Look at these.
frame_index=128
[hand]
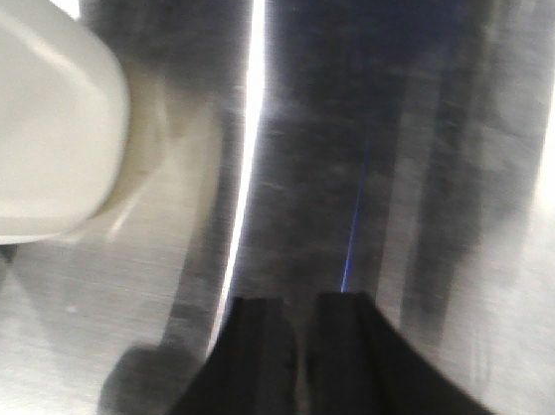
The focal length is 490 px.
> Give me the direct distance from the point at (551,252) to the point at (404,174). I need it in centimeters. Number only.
7.7
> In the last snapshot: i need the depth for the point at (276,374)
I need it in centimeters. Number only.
8.4
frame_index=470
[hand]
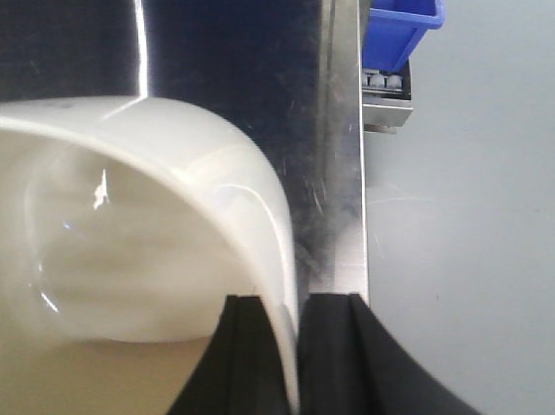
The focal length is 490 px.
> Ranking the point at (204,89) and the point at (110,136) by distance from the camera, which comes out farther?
point at (204,89)
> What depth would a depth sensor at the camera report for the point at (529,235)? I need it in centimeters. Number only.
110.0
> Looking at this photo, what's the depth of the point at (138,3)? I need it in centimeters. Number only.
36.6
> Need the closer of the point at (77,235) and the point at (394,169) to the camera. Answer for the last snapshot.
point at (77,235)
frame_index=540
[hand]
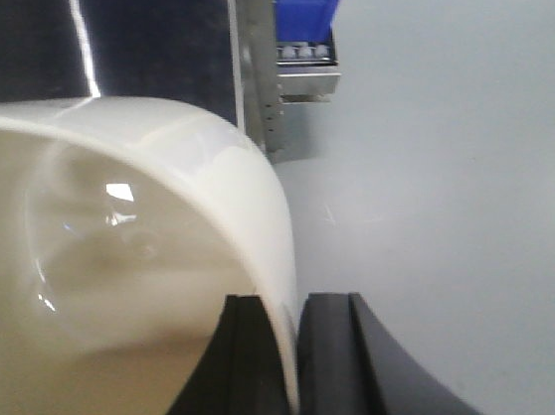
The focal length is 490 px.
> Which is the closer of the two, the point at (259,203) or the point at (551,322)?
point at (259,203)
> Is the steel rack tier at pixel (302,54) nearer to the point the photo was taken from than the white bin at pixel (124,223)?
no
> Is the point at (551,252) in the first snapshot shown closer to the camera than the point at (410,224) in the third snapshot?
yes
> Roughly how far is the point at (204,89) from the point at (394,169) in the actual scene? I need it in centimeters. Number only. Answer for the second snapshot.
86.7
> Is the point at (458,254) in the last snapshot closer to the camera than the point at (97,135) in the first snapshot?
no
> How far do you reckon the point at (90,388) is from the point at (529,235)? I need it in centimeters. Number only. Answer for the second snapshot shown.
112.4
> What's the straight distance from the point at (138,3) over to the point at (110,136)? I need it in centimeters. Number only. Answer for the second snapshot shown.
31.3
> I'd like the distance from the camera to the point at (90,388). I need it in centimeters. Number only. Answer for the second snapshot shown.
16.8
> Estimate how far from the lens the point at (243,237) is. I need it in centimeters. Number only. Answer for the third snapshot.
10.3
